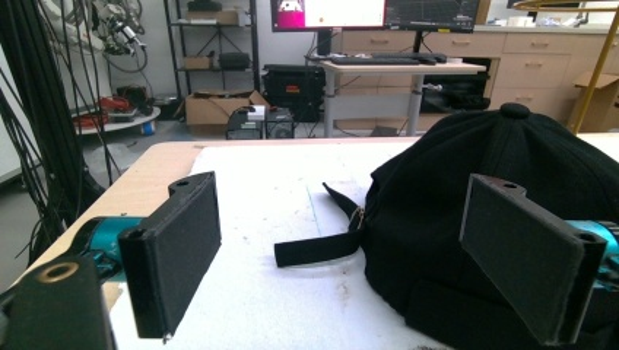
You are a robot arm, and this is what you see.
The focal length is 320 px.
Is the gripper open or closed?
The gripper is open.

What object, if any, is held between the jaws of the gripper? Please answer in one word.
Nothing

Which is further off, the point at column 221, row 102 or the point at column 359, row 293?
the point at column 221, row 102

Find which of the point at column 244, row 82 and the point at column 403, row 234 lies farther from the camera.
the point at column 244, row 82

please estimate depth for the cap located at column 425, row 213
196mm

The point at column 276, row 155 nearer to the lens than the point at column 190, row 328? Write 1 for yes and 0 for no.
0

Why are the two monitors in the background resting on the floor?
They are above a desk, not on the floor.

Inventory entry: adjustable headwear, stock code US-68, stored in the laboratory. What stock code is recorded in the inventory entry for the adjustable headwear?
The recorded stock code is US-68.

